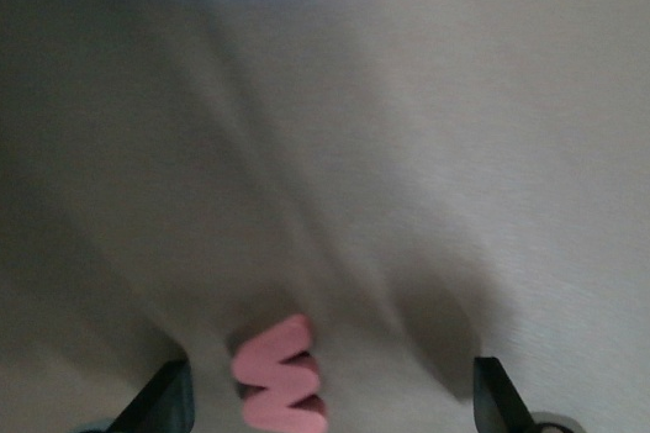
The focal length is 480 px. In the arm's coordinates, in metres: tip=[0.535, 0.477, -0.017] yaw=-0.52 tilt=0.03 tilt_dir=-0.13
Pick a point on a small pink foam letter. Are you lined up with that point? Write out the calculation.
Small pink foam letter: pixel (281, 378)
Where the gripper would land: (333, 365)
Gap right in the picture ≈ -0.015 m
Gap up in the picture ≈ 0.006 m, ignoring height (the point only appears below the landing spot because of the viewpoint)
Picture right, in the arm's axes = (cos(yaw), sin(yaw)) = (cos(-0.52), sin(-0.52)) = (0.868, -0.497)
Picture up, in the arm's axes = (-sin(yaw), cos(yaw)) = (0.497, 0.868)
Move = gap right × picture right + gap up × picture up = -0.015 × (0.868, -0.497) + 0.006 × (0.497, 0.868) = (-0.010, 0.013) m
New position = tip + move = (0.535, 0.477) + (-0.010, 0.013) = (0.525, 0.490) m
Distance to move = √((-0.010)² + 0.013²) = 0.016 m
Lined up (within 0.02 m)? 0.016 < 0.02, so yes
